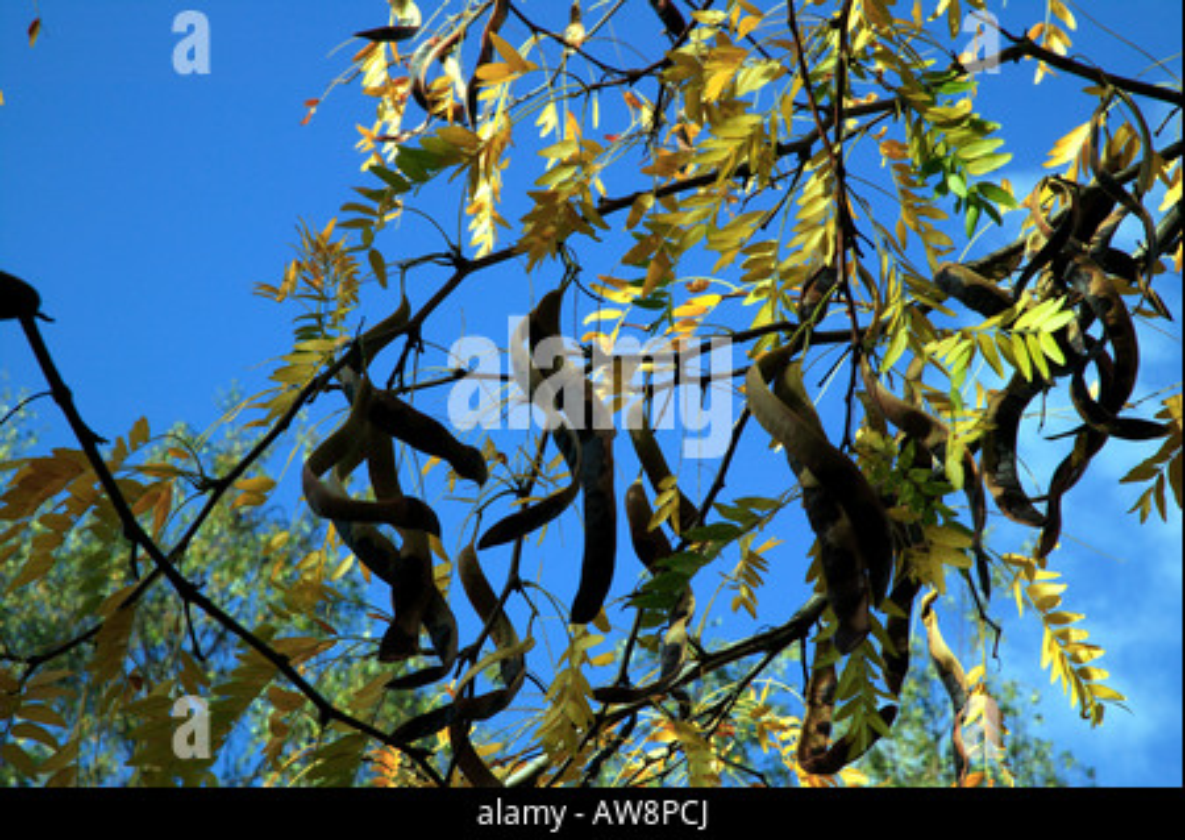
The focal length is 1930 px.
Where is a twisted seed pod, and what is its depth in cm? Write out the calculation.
Pixel: (828, 498)
Endpoints: (770, 354), (867, 633)
Size in the image = √((867 − 770)² + (633 − 354)²) = 295 px
True size ≈ 18.4 cm
Distance = focal length × true size / size in the image = 1930 × 18.4 / 295 = 120.4 cm
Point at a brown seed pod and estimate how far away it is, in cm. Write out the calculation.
Pixel: (596, 525)
Endpoints: (591, 620), (604, 430)
Size in the image = √((604 − 591)² + (620 − 430)²) = 190 px
True size ≈ 12.9 cm
Distance = focal length × true size / size in the image = 1930 × 12.9 / 190 = 131.0 cm
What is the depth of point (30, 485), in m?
1.49
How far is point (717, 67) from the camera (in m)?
1.41
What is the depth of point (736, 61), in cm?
140.5
